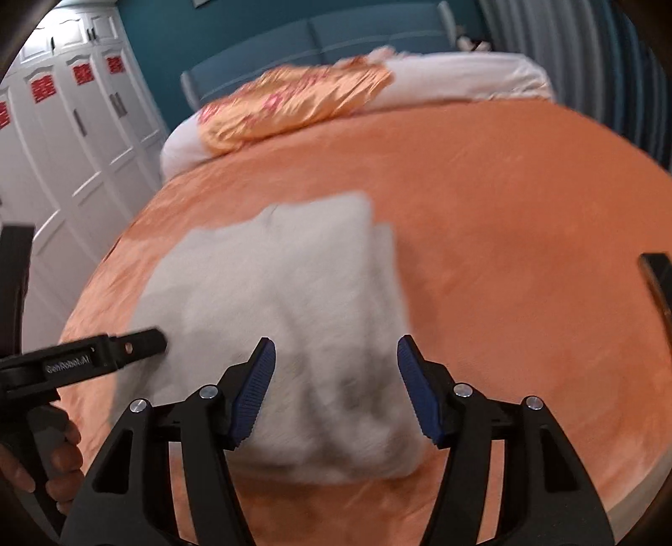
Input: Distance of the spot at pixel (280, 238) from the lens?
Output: 21.2 cm
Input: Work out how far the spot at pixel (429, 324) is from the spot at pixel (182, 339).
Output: 18.6 cm
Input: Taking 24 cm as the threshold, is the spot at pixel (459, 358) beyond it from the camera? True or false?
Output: false
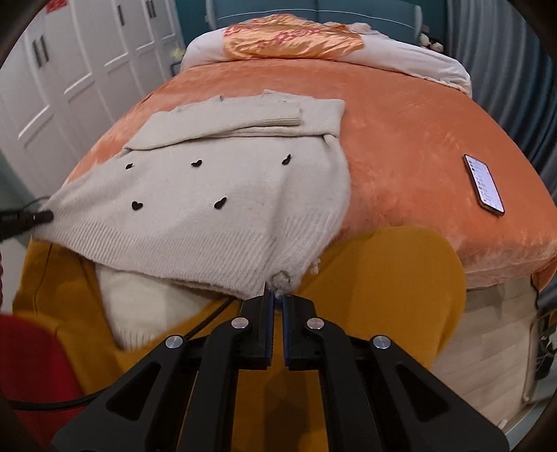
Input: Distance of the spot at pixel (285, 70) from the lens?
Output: 70.8 cm
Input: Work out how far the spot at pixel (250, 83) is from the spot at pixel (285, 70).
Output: 20.9 cm
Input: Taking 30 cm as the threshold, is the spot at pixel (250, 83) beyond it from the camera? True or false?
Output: true
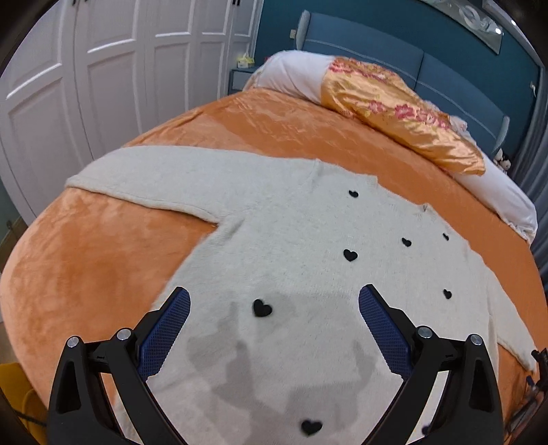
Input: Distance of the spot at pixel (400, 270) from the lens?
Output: 26.4 cm
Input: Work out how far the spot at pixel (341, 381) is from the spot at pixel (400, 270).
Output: 17.9 cm
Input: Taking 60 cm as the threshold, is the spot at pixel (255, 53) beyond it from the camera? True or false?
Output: true
